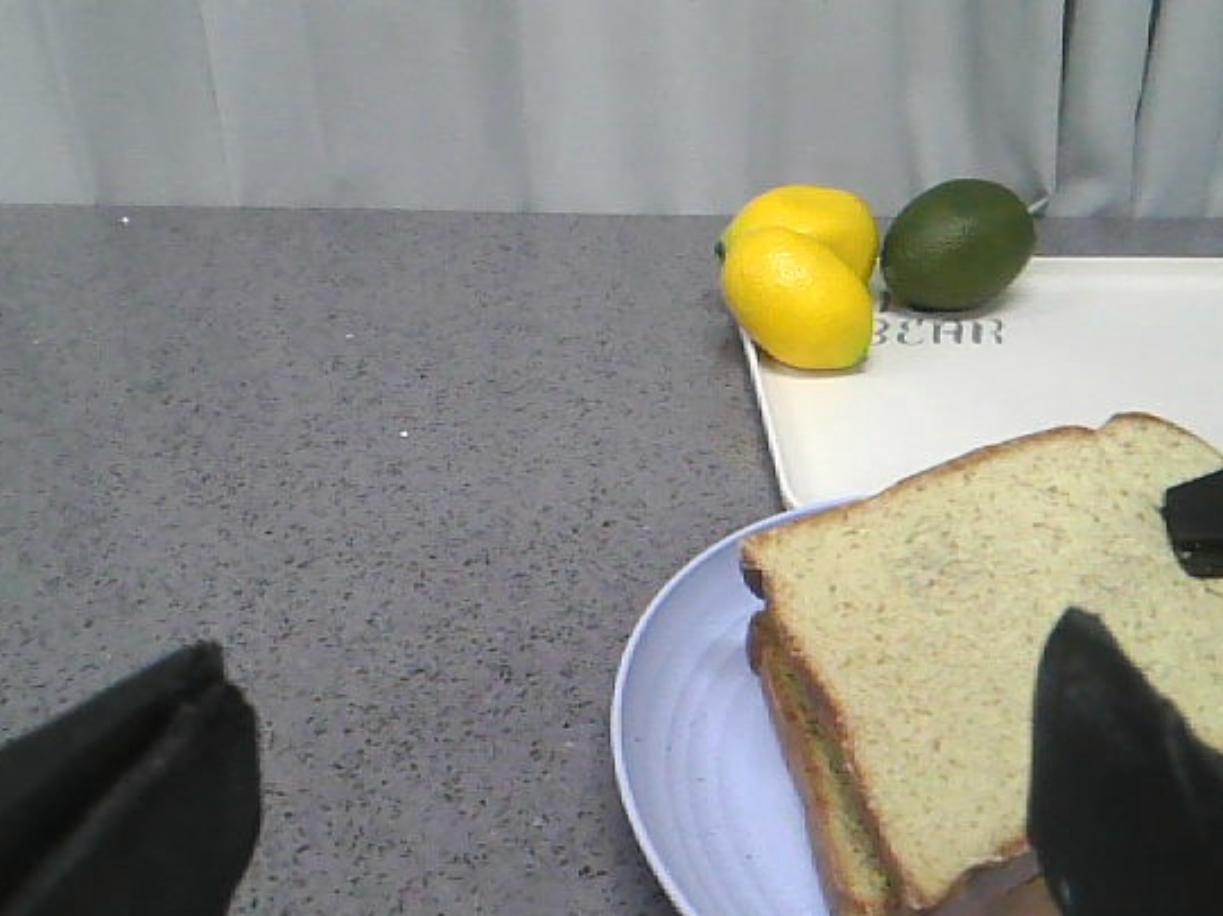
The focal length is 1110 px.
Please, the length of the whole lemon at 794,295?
about 3.2 inches

